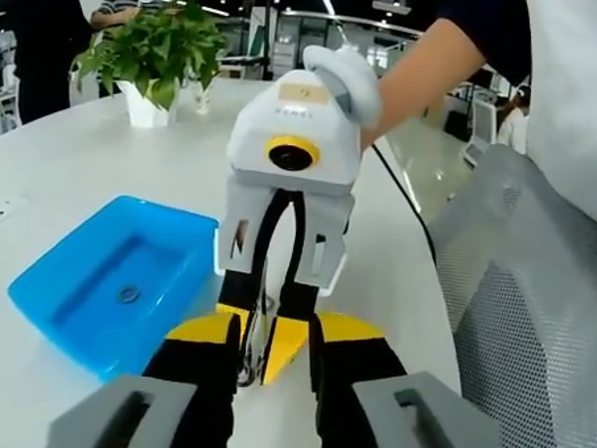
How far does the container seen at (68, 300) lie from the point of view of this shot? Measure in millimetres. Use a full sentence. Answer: The camera is separated from the container seen at (68, 300) by 182 mm.
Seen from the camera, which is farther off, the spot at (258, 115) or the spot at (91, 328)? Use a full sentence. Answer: Comparing the spot at (258, 115) with the spot at (91, 328), the object at greater depth is the spot at (91, 328).
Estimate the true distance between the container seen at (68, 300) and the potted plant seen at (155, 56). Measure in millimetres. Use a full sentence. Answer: As the crow flies, the container seen at (68, 300) to the potted plant seen at (155, 56) is 527 mm.
